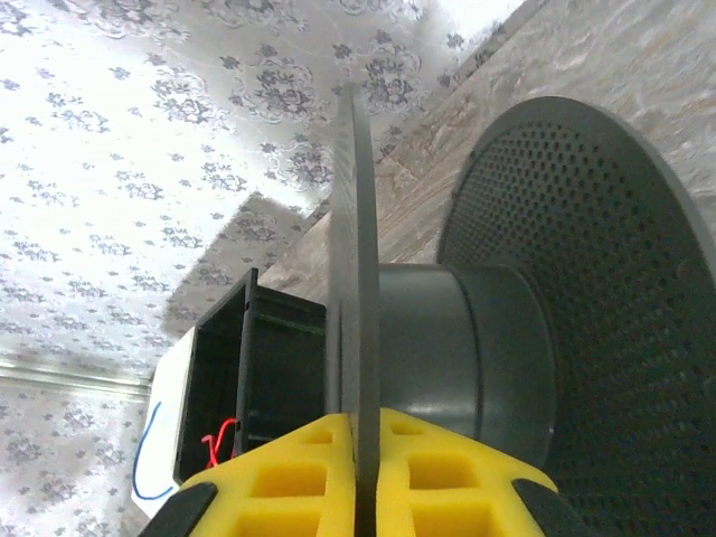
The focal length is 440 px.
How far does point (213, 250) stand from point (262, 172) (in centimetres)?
14.6

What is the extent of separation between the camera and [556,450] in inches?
4.89

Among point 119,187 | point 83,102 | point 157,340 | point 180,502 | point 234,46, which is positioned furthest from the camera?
point 157,340

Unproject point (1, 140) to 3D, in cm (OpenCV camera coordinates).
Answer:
(-31.4, -11.3, 38.0)

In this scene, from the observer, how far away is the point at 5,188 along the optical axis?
0.427 meters

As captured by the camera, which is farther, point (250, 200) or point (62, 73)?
point (250, 200)

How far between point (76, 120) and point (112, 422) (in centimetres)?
65.1

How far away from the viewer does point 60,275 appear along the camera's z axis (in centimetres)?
55.3

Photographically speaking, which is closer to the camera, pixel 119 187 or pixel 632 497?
pixel 632 497

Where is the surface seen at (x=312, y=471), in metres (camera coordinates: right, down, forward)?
(-0.008, 0.033, 0.071)

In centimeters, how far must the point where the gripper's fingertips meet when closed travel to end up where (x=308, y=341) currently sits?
26.8

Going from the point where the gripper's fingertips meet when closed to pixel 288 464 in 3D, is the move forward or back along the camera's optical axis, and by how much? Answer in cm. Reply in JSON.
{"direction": "back", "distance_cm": 2.2}

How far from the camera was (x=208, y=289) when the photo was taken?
1.970ft

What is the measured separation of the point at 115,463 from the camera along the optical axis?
0.788 meters

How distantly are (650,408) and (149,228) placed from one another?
0.501 metres

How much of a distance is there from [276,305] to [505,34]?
27.2cm

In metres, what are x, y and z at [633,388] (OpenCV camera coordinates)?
(0.063, 0.028, 0.100)

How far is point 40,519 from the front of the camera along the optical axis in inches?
27.18

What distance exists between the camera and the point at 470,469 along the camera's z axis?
0.068m

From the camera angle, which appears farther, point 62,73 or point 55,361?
point 55,361

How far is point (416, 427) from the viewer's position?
0.082 meters

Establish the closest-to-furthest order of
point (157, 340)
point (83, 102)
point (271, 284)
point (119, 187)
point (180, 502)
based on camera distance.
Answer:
point (180, 502), point (83, 102), point (119, 187), point (271, 284), point (157, 340)

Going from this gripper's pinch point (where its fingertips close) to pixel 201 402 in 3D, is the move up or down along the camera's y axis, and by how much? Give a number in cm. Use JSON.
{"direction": "down", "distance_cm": 8.2}

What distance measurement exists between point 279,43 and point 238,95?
0.058 meters

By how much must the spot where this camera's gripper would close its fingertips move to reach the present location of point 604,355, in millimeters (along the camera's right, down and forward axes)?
(60, -14, 15)

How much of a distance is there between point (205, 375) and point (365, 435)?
1.197ft

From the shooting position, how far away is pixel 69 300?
602mm
